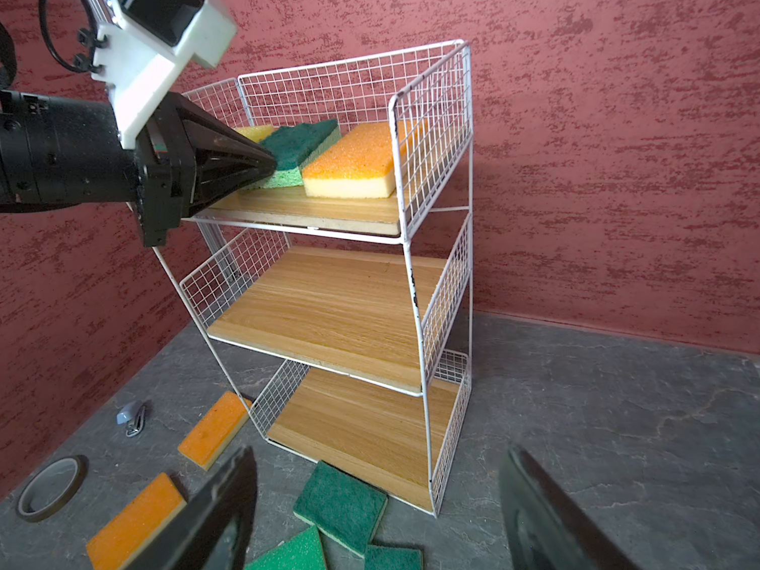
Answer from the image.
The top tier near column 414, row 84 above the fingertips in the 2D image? yes
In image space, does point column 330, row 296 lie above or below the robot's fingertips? above
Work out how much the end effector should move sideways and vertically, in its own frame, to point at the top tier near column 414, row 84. right: 0.027 metres, up: 0.090 metres
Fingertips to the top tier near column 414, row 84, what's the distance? 0.188 metres
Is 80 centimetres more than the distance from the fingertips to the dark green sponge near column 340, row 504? yes
